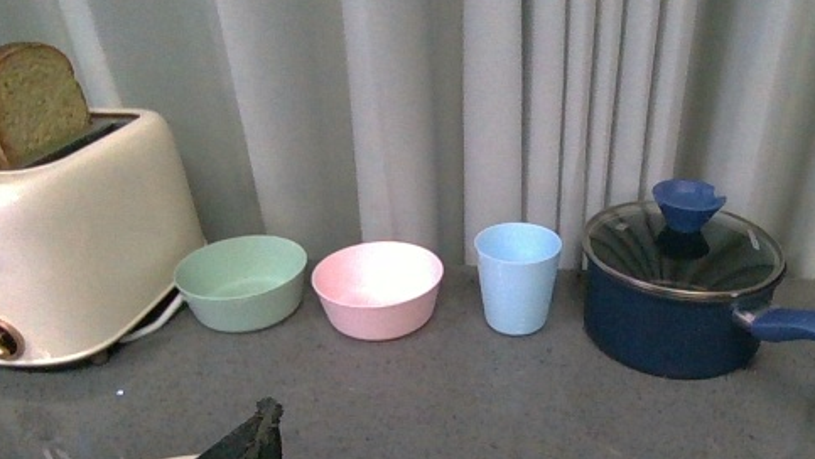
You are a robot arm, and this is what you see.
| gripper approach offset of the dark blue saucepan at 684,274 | 381 mm |
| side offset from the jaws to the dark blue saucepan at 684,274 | 135 mm to the right |
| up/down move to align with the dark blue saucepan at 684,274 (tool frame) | 187 mm down |
